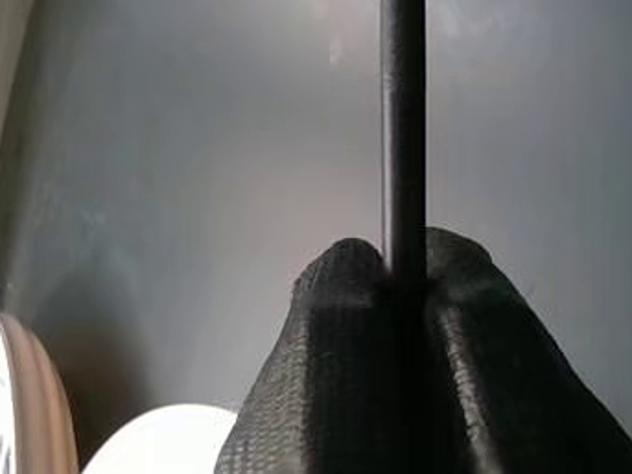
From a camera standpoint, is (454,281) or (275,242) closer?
(454,281)

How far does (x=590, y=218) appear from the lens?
128 millimetres

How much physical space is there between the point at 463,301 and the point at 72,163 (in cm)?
35.0

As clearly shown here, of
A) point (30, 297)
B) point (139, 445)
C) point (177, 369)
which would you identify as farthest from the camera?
point (30, 297)

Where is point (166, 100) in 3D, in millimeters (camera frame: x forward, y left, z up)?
(299, 61, 55)

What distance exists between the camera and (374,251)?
99 mm

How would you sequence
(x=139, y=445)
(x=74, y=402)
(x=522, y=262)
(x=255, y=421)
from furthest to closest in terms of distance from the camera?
(x=74, y=402), (x=139, y=445), (x=522, y=262), (x=255, y=421)

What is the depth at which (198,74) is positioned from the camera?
0.277 meters

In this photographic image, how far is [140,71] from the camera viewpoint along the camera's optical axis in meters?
0.331

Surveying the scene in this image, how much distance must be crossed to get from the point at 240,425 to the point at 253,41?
194mm

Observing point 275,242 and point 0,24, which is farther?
point 0,24

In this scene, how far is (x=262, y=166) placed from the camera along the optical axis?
22.3 cm

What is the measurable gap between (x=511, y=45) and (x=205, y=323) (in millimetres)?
133

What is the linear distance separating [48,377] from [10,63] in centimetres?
35.8

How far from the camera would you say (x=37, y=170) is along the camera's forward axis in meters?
0.452

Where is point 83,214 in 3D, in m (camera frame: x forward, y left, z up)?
(0.358, 0.112, 0.011)

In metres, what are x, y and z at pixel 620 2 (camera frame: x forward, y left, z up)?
(0.130, -0.054, 0.042)

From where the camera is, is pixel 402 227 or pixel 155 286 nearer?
pixel 402 227

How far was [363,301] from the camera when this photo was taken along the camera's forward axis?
7.6cm

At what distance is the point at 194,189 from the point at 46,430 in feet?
0.364

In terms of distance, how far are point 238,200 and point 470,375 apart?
0.173 m

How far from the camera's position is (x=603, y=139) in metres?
0.129

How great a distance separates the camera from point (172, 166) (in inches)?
11.05
